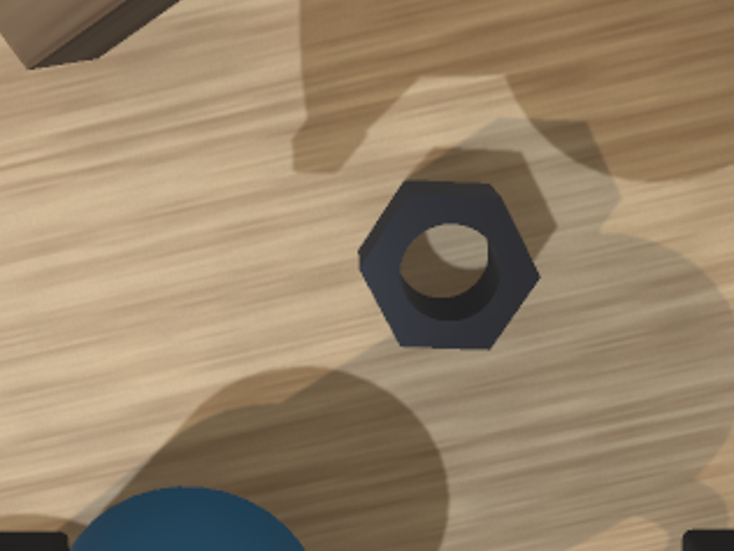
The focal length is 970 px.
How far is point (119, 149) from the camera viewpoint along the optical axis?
0.247 metres

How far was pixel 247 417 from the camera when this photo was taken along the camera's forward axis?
0.267m

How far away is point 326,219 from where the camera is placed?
25.3 cm

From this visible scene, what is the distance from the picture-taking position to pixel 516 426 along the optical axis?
26.9cm

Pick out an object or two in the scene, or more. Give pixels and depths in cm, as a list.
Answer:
- nut (463, 310): 24.6 cm
